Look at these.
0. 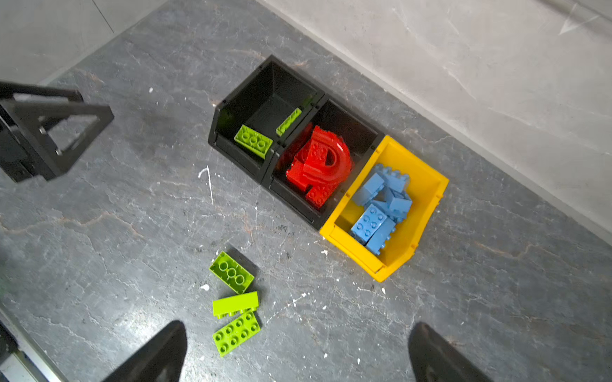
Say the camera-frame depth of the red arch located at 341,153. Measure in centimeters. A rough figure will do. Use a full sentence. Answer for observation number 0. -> From the lens, the red arch located at 341,153 is about 41 cm away.
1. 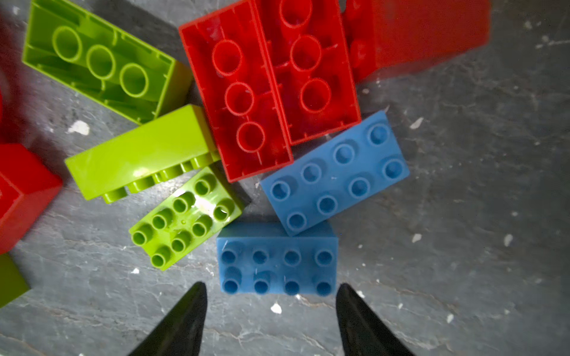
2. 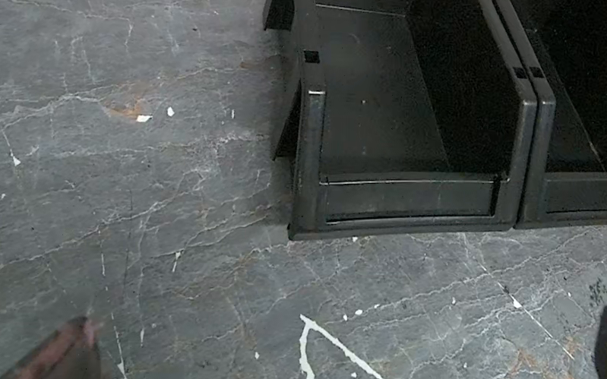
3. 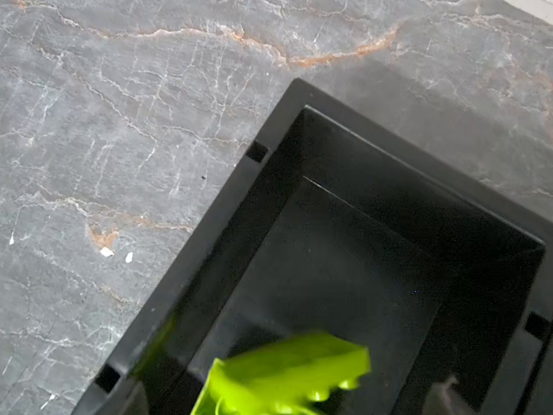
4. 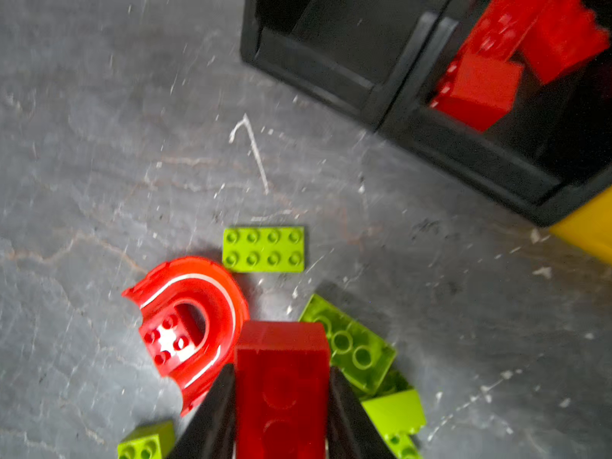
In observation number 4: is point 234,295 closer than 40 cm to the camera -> Yes.
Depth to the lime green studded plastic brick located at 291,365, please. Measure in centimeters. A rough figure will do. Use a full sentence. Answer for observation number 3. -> The lime green studded plastic brick located at 291,365 lies at roughly 17 cm from the camera.
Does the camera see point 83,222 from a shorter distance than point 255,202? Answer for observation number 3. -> No.
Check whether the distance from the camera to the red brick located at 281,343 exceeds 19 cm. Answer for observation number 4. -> No.
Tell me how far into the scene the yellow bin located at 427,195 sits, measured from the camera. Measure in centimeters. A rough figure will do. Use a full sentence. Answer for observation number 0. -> The camera is separated from the yellow bin located at 427,195 by 38 cm.
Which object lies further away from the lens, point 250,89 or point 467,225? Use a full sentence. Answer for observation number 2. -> Comparing point 467,225 and point 250,89, the more distant object is point 250,89.
